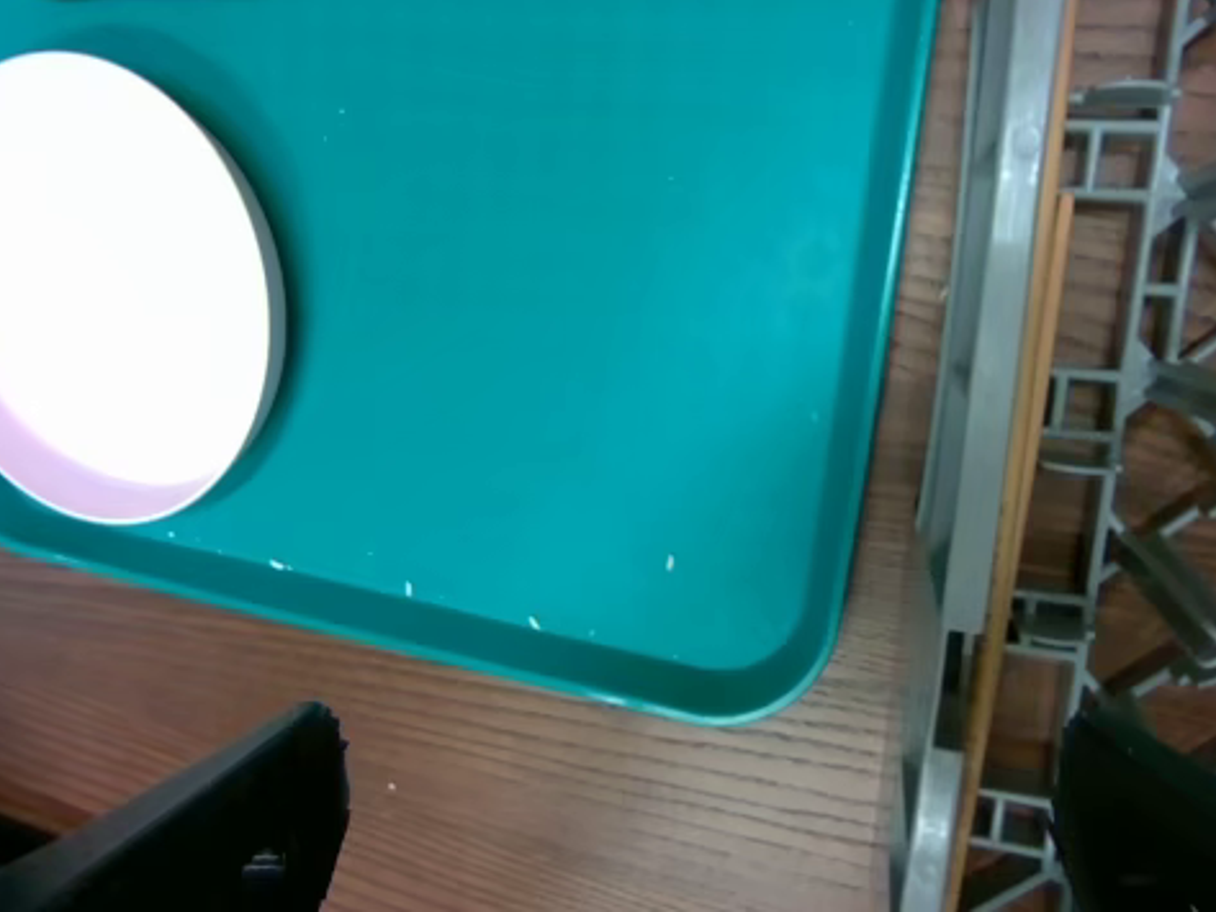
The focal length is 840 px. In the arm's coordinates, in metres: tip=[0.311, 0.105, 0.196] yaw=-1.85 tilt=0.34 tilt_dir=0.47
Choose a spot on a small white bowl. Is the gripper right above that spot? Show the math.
Small white bowl: pixel (91, 247)
Where the gripper would land: (834, 447)
Gap right in the picture ≈ -0.310 m
Gap up in the picture ≈ 0.070 m
Picture right, in the arm's axes = (cos(yaw), sin(yaw)) = (cos(-1.85), sin(-1.85)) = (-0.276, -0.961)
Picture up, in the arm's axes = (-sin(yaw), cos(yaw)) = (0.961, -0.276)
Move = gap right × picture right + gap up × picture up = -0.310 × (-0.276, -0.961) + 0.070 × (0.961, -0.276) = (0.153, 0.279) m
New position = tip + move = (0.311, 0.105) + (0.153, 0.279) = (0.464, 0.384) m
Distance to move = √(0.153² + 0.279²) = 0.318 m
Lined up (within 0.02 m)? 0.318 ≥ 0.02, so no
